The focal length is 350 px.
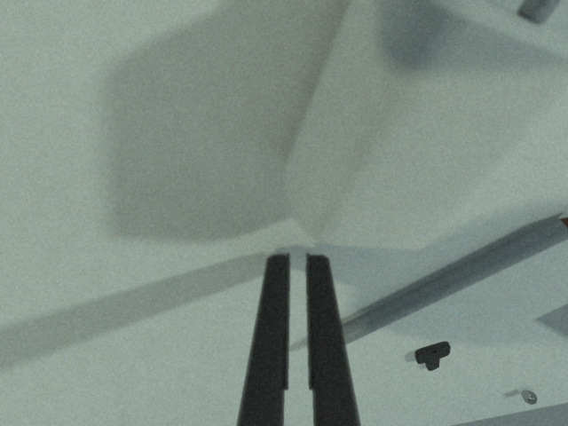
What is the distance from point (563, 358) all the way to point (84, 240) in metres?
0.353

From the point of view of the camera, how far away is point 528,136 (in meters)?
0.087

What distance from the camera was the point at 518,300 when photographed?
0.547ft

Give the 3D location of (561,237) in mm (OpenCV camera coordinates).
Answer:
(92, 8, 113)

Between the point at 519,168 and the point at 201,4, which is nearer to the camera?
the point at 201,4

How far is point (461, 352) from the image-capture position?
0.699 feet

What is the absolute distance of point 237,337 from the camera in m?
0.143

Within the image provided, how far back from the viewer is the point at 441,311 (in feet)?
0.526

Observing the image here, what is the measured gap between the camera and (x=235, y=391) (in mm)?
191

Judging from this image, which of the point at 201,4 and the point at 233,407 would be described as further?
the point at 233,407

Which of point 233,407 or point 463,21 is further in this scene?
point 233,407

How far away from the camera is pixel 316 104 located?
0.061m

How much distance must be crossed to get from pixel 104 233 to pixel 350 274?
0.077 metres

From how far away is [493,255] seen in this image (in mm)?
122

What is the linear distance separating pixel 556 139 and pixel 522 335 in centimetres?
17.1

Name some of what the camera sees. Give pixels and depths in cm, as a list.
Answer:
- key (432, 354): 19.6 cm
- pen (467, 275): 12.5 cm
- bolt (529, 397): 32.9 cm

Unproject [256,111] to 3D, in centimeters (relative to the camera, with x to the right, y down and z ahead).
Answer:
(-0.5, -2.0, 7.0)

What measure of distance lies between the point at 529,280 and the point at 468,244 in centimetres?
5.7
